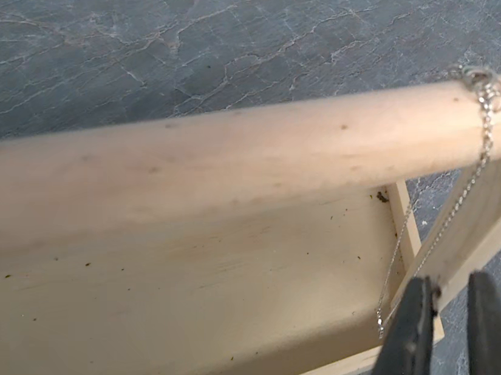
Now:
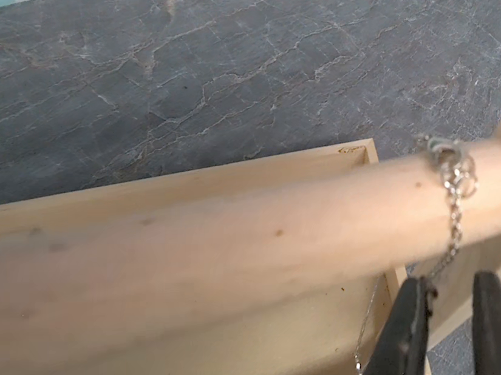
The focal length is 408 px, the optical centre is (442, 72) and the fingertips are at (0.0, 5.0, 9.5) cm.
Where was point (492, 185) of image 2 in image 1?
out of view
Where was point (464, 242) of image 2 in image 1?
[494, 152]
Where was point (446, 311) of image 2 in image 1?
[469, 248]
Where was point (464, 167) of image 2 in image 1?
[495, 88]
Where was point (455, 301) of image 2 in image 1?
[478, 234]
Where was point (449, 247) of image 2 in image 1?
[480, 156]
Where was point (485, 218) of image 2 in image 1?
out of view
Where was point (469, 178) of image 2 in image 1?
[499, 96]
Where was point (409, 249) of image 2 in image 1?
[449, 153]
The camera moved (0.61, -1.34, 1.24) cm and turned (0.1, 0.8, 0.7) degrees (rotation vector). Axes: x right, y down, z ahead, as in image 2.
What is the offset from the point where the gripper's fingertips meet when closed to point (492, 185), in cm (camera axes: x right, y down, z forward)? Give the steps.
Same point in image 1: out of view, so can't triangulate
Depth by eye: about 7.7 cm
Right of the camera = (x - centre x) * depth / focal length = (492 - 442) * 7.7 / 408 = 0.9 cm
Down from the camera = (y - centre y) * depth / focal length = (185 - 72) * 7.7 / 408 = 2.1 cm
Offset = (right, down, depth) - fingertips = (0.9, 2.1, 7.7) - (0.0, 5.0, 9.5) = (0.9, -2.9, -1.8) cm
If I closed now, would that point be between the fingertips? no
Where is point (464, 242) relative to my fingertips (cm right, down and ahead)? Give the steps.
Same point in image 1: (494, 152)
Lens distortion: small
Without the rotation = (494, 152) rotated by (-0.1, -0.8, -0.7) degrees = (489, 152)
Parallax in y = 152 - 242 = -90 px
Pixels from centre = 152 - 72 = 80 px
Depth = (focal length * move down - pixels from centre * move ahead) / parallax = (408 * (-1.34) - 80 * 1.24) / (-90) = (-546.72 - 99.2) / (-90) = -645.92 / (-90) = 7.2 cm
Right of the camera: about 0.4 cm
Down from the camera: about 2.8 cm
Offset = (right, down, depth) - fingertips = (0.4, 2.8, 7.2) - (0.0, 5.0, 9.5) = (0.4, -2.2, -2.3) cm
If I closed now, would that point be between the fingertips? no
